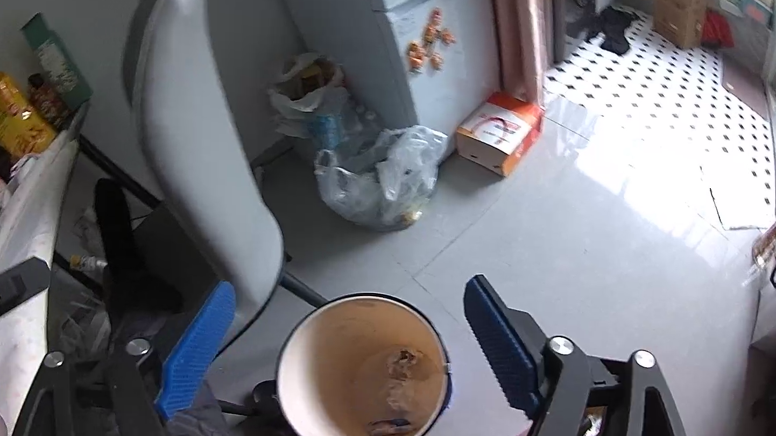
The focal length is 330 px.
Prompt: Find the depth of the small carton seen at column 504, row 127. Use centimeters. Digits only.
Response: 95.8

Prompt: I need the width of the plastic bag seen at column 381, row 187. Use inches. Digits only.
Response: 13.2

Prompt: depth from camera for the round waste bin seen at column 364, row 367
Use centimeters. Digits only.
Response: 57.0

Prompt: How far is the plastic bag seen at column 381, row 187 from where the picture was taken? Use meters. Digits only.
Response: 0.870

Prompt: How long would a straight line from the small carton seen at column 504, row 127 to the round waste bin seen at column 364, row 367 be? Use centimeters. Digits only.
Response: 81.2

